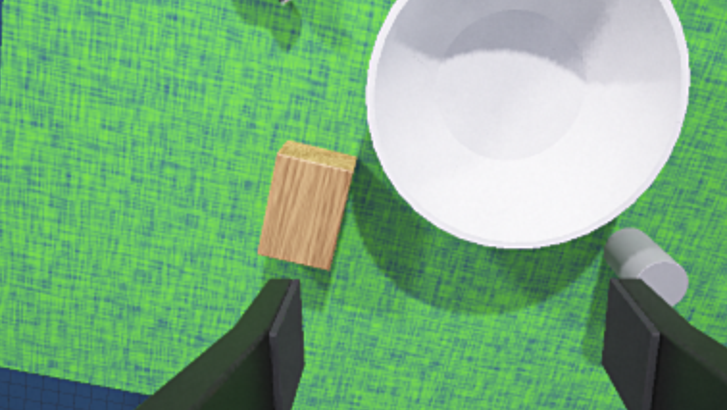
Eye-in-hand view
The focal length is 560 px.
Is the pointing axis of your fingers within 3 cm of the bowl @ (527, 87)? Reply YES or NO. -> NO
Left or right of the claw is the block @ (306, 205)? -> left
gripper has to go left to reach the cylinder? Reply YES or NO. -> NO
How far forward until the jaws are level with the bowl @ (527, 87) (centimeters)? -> 14 cm
